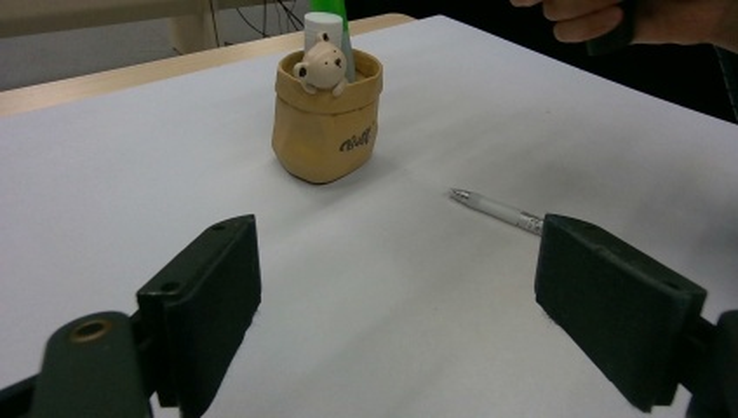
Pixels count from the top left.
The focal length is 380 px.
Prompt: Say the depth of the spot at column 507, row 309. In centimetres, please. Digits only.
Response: 22.6

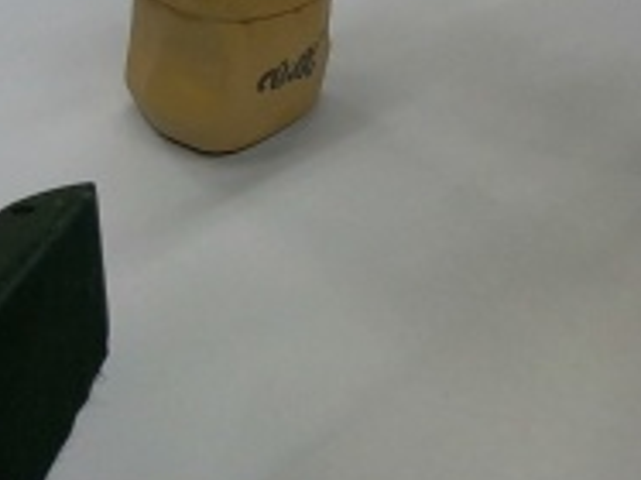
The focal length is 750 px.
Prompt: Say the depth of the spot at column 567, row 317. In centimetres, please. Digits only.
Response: 25.6

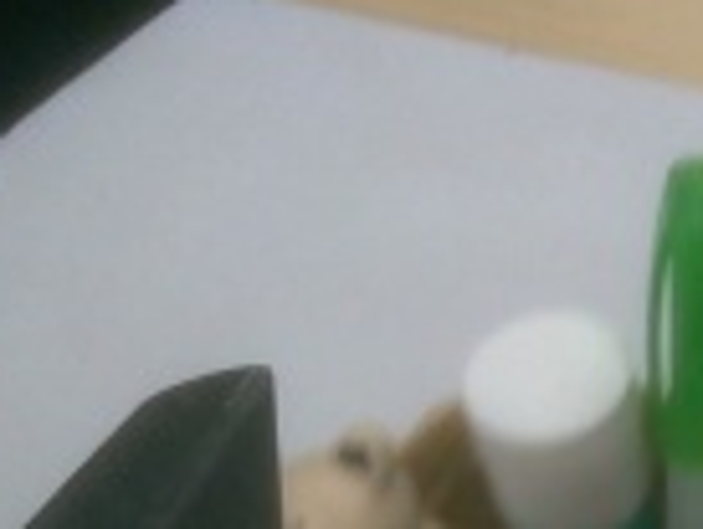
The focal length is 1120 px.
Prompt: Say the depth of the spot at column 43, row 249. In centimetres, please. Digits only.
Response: 44.1

